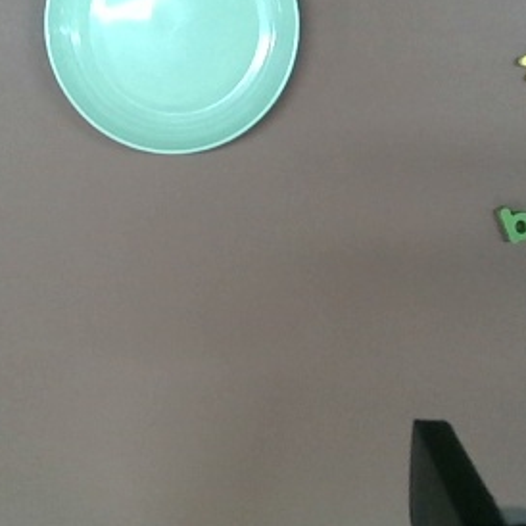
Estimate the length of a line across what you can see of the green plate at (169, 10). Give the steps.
True size ≈ 19.9 cm
Edge pixels: (45, 23), (298, 23)
Size in the image = 298 - 45 = 253 px
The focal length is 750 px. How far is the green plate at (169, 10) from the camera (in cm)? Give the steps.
Depth = focal length × true size / size in the image = 750 × 19.9 / 253 = 59.0 cm
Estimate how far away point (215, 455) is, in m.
0.67
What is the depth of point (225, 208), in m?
0.63
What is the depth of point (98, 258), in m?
0.64
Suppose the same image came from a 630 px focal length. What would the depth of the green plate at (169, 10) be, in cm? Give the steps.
Depth = focal length × true size / size in the image = 630 × 19.9 / 253 = 49.6 cm
